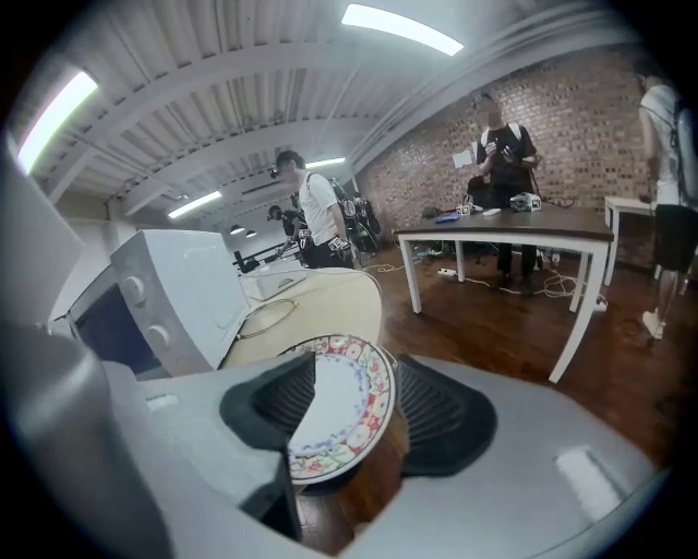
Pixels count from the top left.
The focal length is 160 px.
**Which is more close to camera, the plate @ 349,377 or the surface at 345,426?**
surface at 345,426

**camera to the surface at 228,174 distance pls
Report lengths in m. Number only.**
2.77

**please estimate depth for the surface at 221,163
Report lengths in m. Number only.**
1.88

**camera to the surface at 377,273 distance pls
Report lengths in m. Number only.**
2.52

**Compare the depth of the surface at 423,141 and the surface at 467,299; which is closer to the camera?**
surface at 467,299

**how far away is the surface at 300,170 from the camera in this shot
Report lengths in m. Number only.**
1.11

